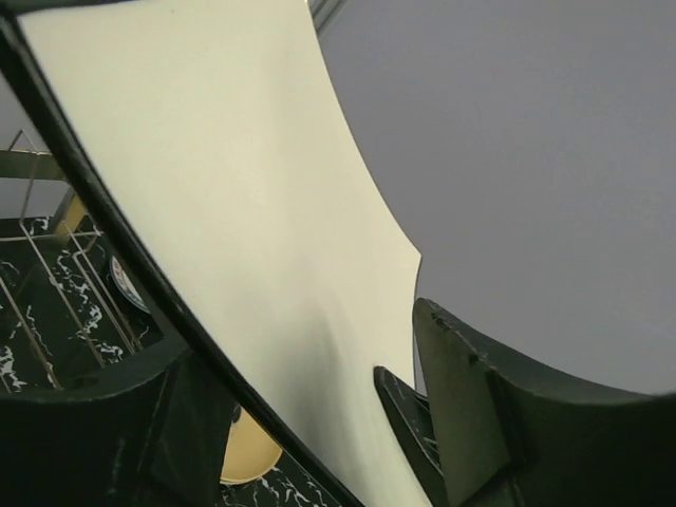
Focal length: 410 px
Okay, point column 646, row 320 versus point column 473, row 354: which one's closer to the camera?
That would be point column 473, row 354.

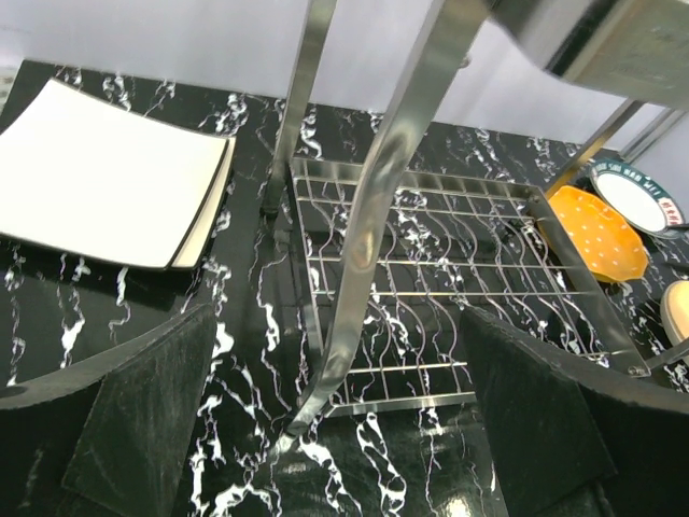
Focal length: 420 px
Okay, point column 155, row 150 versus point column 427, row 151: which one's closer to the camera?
That would be point column 155, row 150.

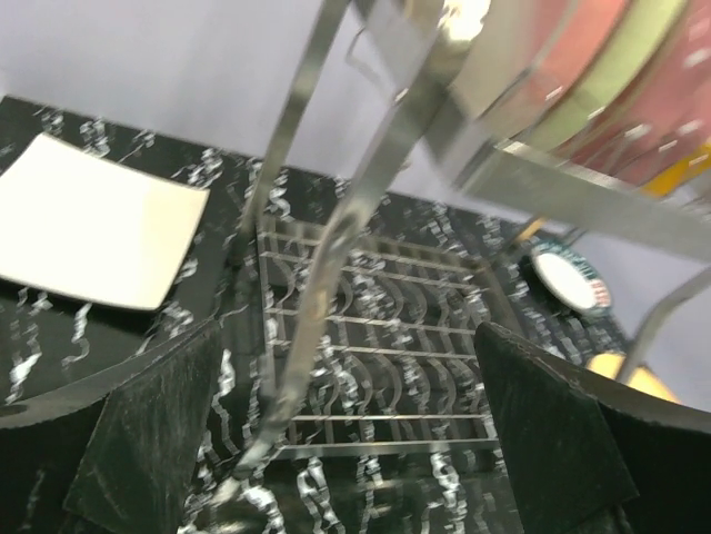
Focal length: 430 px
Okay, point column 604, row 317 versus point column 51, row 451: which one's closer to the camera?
That would be point column 51, row 451.

